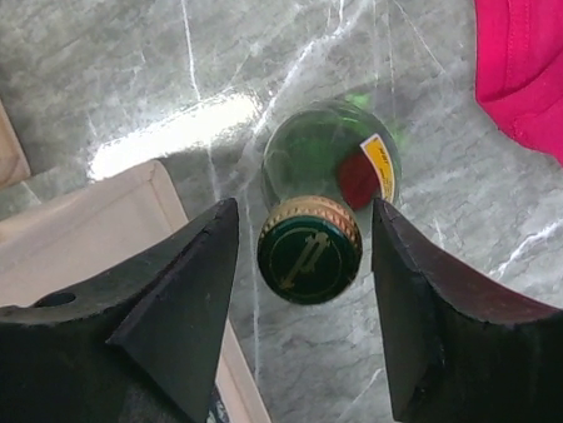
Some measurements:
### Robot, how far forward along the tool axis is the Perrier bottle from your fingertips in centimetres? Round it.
That'd be 4 cm.

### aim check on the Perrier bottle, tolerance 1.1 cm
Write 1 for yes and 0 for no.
0

